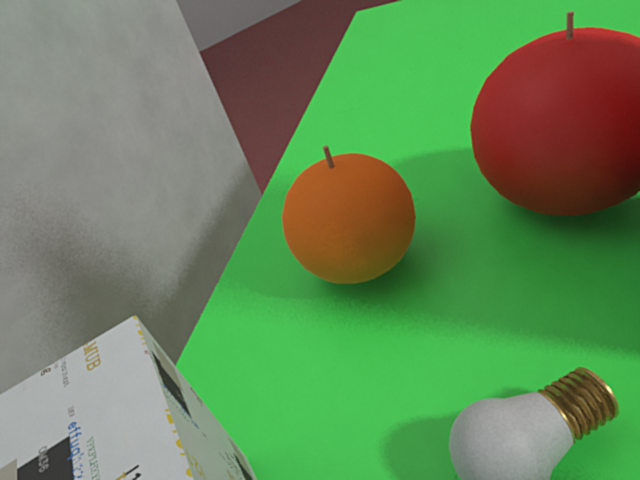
[request] Which is closer to the camera if you compare pixel (317, 201) and the bulb @ (529, 428)? Format: JSON
[reply] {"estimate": "bulb @ (529, 428)"}
[request] Is pixel (357, 383) out past 30 cm from the camera? Format: JSON
[reply] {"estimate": false}
[request] In this picture, how far from the camera is pixel (103, 309), in cm? Format: JSON
[reply] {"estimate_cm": 49.8}
[request] Depth estimate for pixel (522, 189), please. (in cm) Format: JSON
[reply] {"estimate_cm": 20.2}
[request] How far is pixel (412, 154) from where the picture was taken, in cm? Format: JSON
[reply] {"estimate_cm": 30.7}
[request] How far does the camera sit from pixel (631, 379), in cm? Format: JSON
[reply] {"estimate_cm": 15.9}
[request] How far away does pixel (314, 208) sit from the point where this was shot, in cm? Format: JSON
[reply] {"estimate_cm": 19.9}
